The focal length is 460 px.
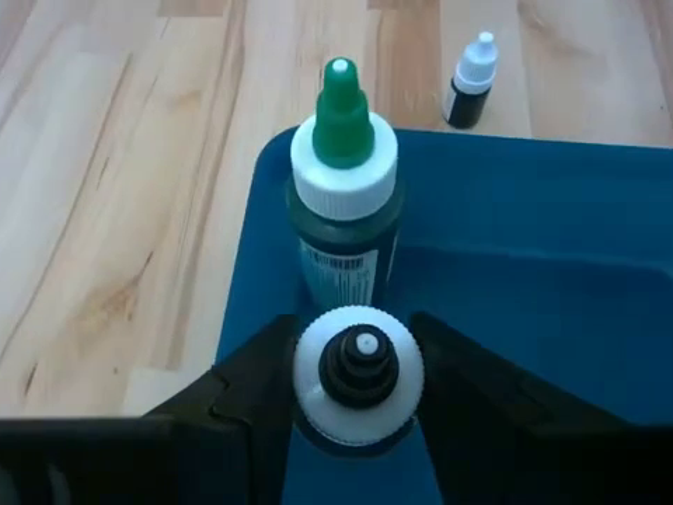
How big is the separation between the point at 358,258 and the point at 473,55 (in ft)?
0.408

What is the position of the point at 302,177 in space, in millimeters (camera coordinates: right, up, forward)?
(-8, 18, 110)

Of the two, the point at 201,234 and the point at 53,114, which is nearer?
the point at 201,234

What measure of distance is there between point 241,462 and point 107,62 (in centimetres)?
28.0

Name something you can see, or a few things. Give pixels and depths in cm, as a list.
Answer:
- small food coloring bottle (358, 372): 8.3 cm
- green-tipped bottle (342, 183): 10.8 cm
- white cap (316, 379): 8.7 cm

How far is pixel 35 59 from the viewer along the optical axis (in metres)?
0.269

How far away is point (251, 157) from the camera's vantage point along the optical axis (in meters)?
0.232

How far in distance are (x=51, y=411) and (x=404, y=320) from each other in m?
0.153

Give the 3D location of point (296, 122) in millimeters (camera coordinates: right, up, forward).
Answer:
(-21, 69, 241)

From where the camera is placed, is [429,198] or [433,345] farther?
[429,198]

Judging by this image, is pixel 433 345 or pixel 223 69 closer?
pixel 433 345

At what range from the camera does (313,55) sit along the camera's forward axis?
0.855 ft

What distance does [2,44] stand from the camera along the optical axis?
27.5 cm

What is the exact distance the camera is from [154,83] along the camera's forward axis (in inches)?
10.07

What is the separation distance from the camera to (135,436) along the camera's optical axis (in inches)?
1.34

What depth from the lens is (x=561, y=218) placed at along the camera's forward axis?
0.178 meters

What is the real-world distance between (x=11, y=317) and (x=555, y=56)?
12.10 inches

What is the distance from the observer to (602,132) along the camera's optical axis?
0.231 metres
